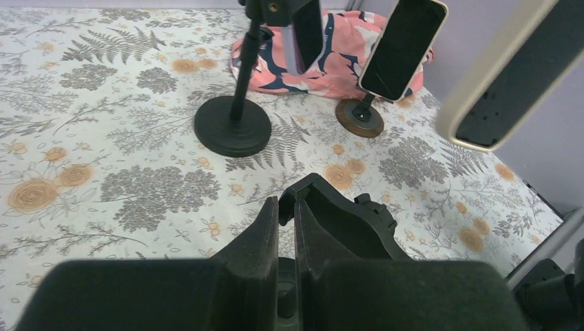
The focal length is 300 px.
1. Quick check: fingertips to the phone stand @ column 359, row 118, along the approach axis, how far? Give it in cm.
32.2
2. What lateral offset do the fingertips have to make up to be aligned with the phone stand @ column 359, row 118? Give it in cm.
11.9 right
